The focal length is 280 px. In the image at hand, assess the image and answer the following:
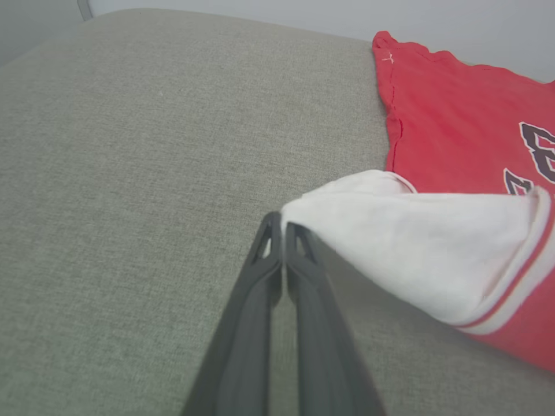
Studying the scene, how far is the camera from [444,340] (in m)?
0.145

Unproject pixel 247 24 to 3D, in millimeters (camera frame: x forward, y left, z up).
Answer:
(381, 41, 252)

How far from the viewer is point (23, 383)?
0.125 meters

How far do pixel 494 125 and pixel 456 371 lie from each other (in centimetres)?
22.8

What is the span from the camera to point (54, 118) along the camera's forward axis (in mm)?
221

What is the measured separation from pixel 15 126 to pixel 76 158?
6.8 centimetres

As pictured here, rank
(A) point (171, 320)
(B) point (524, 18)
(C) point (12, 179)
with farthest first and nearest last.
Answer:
1. (B) point (524, 18)
2. (C) point (12, 179)
3. (A) point (171, 320)

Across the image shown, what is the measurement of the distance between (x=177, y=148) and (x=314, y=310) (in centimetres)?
17.5

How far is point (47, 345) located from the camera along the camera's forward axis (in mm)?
135

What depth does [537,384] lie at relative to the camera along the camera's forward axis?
13.3 cm

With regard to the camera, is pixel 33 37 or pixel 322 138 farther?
pixel 33 37

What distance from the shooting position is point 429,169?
202mm

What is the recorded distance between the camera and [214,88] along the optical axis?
254 millimetres

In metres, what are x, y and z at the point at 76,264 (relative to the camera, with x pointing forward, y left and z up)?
(0.157, 0.107, -0.030)

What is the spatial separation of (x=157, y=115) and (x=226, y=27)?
0.214 metres

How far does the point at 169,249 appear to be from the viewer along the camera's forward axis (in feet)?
0.543

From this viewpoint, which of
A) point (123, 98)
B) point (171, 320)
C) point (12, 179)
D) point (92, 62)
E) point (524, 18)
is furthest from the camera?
point (524, 18)

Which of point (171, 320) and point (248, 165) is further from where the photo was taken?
point (248, 165)

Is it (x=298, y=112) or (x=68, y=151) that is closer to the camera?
(x=68, y=151)

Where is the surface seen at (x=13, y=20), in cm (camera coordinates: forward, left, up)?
(45.4, 43.5, 30.7)

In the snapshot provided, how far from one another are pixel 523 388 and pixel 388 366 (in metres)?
0.072

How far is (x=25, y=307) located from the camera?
0.144m

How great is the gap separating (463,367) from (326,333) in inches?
5.02
